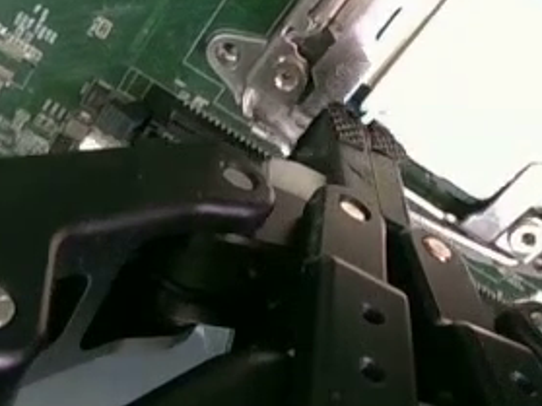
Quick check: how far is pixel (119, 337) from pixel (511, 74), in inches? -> Approx. 4 in
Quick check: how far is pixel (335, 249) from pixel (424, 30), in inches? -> Approx. 3 in
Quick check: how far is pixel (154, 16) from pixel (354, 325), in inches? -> Approx. 4 in
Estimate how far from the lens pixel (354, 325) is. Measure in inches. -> Approx. 3 in
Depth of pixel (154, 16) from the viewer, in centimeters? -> Approx. 16 cm
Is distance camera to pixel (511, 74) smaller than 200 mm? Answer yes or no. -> Yes
